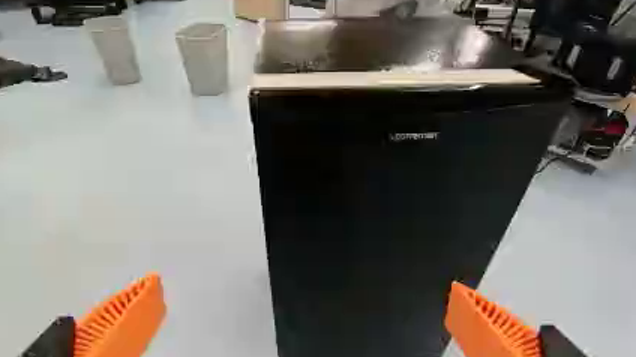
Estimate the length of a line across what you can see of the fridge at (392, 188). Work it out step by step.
Real span ≈ 45.5 cm
Edge pixels: (261, 200), (533, 177)
Apparent span = √((533 - 261)² + (200 - 177)²) = 273 px
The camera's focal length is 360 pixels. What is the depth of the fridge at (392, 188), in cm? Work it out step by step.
Depth = focal length × real span / apparent span = 360 × 45.5 / 273 = 60.0 cm
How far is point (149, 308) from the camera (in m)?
0.163
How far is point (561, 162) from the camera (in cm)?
180.1
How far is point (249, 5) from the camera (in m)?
3.485
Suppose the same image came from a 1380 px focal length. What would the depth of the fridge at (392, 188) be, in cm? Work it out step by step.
Depth = focal length × real span / apparent span = 1380 × 45.5 / 273 = 230.0 cm
